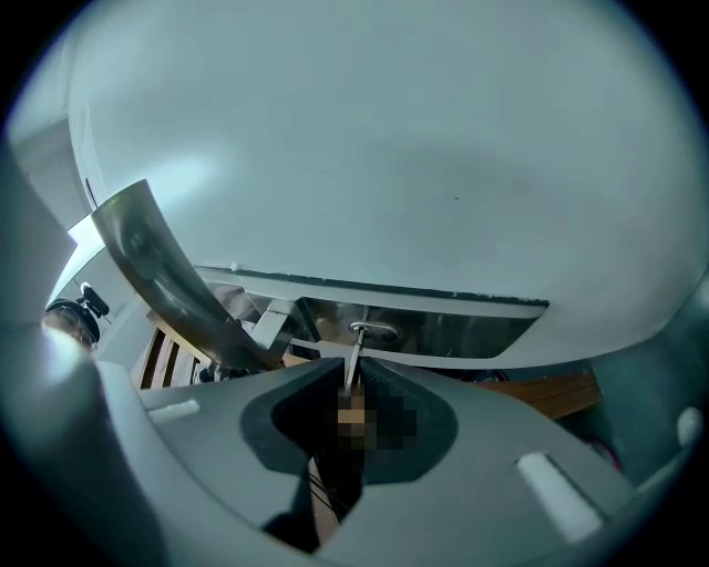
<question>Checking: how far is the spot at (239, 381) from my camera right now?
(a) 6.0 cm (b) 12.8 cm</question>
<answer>a</answer>
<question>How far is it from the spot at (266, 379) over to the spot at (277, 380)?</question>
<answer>0.6 cm.</answer>
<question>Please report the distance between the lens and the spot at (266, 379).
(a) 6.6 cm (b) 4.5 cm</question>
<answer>a</answer>
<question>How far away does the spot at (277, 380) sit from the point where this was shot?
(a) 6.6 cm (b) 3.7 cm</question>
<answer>a</answer>
